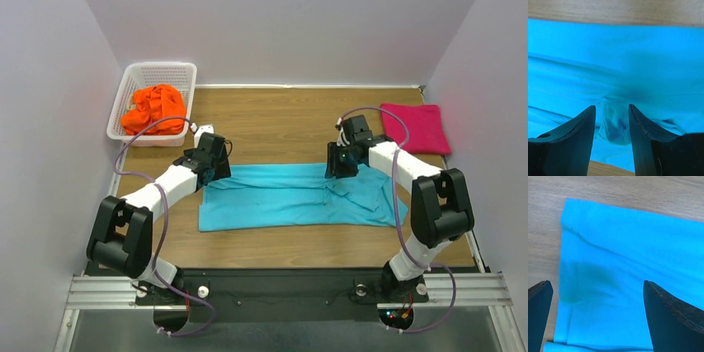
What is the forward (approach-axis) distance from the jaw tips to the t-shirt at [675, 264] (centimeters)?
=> 4.6 centimeters
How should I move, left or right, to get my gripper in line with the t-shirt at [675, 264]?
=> right
